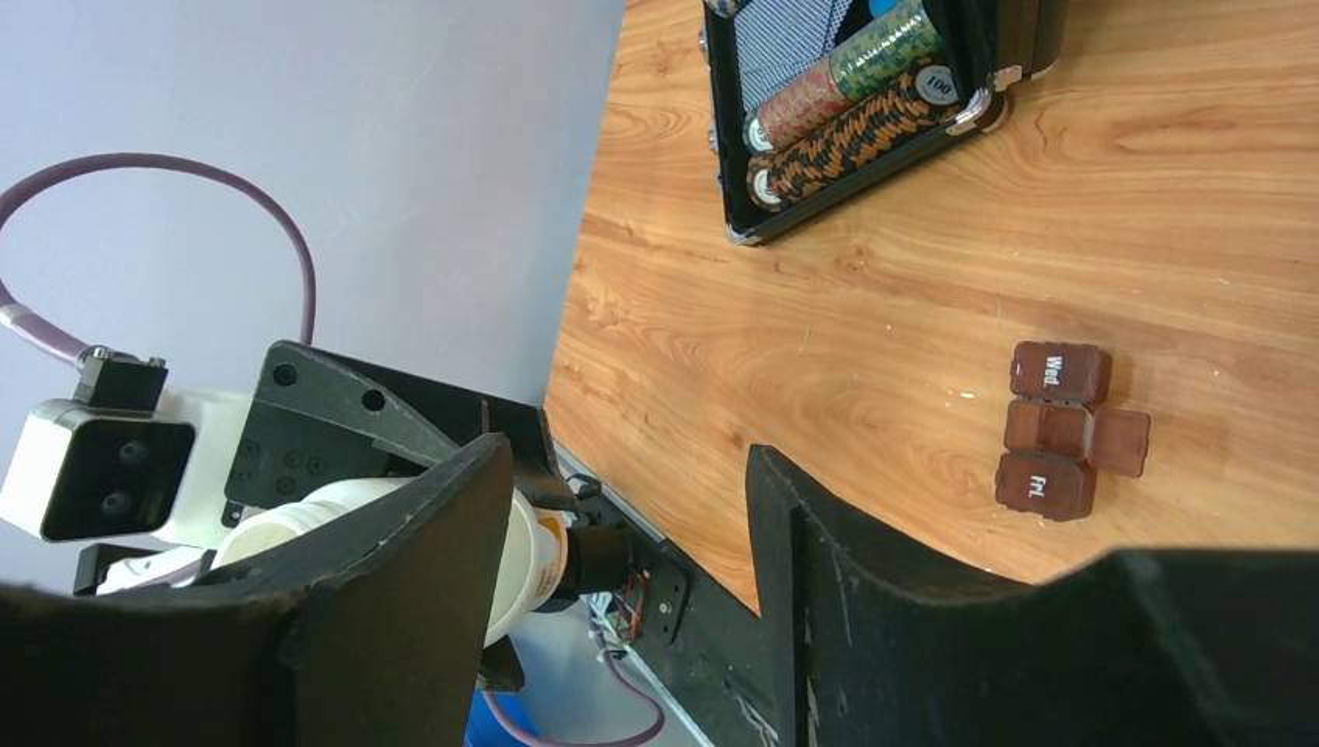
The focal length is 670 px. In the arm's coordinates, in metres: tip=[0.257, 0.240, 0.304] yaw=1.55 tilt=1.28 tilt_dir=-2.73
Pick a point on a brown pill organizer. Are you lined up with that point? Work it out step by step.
Brown pill organizer: at (1069, 439)
Spot straight below the gripper: (1105, 468)
Gap right in the picture ~ -0.019 m
Gap up in the picture ~ 0.015 m
Picture right, in the arm's axes = (cos(yaw), sin(yaw)) = (cos(1.55), sin(1.55)) = (0.021, 1.000)
Picture up, in the arm's axes = (-sin(yaw), cos(yaw)) = (-1.000, 0.021)
Move = gap right * picture right + gap up * picture up = -0.019 * (0.021, 1.000) + 0.015 * (-1.000, 0.021) = (-0.015, -0.019) m
New position = tip + move = (0.257, 0.240) + (-0.015, -0.019) = (0.242, 0.221) m
Distance to move = sqrt((-0.015)**2 + (-0.019)**2) = 0.024 m
Lined up (within 0.02 m)? 0.024 >= 0.02, so no
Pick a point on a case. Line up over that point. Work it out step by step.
Case: at (1000, 35)
Spot straight below the gripper: (1105, 468)
Gap right in the picture ~ -0.002 m
Gap up in the picture ~ 0.195 m
Picture right, in the arm's axes = (cos(yaw), sin(yaw)) = (cos(1.55), sin(1.55)) = (0.021, 1.000)
Picture up, in the arm's axes = (-sin(yaw), cos(yaw)) = (-1.000, 0.021)
Move = gap right * picture right + gap up * picture up = -0.002 * (0.021, 1.000) + 0.195 * (-1.000, 0.021) = (-0.195, 0.002) m
New position = tip + move = (0.257, 0.240) + (-0.195, 0.002) = (0.062, 0.242) m
Distance to move = sqrt((-0.195)**2 + 0.002**2) = 0.195 m
Lined up to begin with (within 0.02 m)? 0.195 >= 0.02, so no
